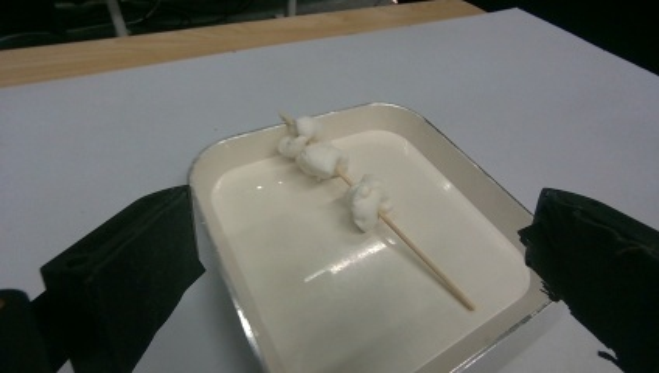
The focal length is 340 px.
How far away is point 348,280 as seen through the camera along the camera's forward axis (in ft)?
0.520

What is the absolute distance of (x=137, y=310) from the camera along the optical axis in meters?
0.067

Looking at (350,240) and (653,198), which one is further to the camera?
(653,198)

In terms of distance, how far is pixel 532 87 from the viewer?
311 mm

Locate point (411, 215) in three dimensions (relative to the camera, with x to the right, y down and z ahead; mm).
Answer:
(46, 16, 189)

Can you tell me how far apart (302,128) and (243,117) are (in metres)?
0.057

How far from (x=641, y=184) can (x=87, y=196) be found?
351 millimetres

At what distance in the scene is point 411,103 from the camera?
0.883 ft

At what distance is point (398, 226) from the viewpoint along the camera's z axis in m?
0.183

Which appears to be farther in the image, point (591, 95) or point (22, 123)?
point (591, 95)

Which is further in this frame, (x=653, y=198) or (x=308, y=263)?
(x=653, y=198)

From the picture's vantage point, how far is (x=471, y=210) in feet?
0.640

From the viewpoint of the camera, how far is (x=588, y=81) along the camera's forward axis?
13.04 inches

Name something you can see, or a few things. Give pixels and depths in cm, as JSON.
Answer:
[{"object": "skewer", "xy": [417, 249], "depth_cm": 17.2}]

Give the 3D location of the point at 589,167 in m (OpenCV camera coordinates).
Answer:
(0.187, -0.014, 0.241)

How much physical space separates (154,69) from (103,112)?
0.060m

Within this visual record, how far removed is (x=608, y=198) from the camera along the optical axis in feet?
0.727
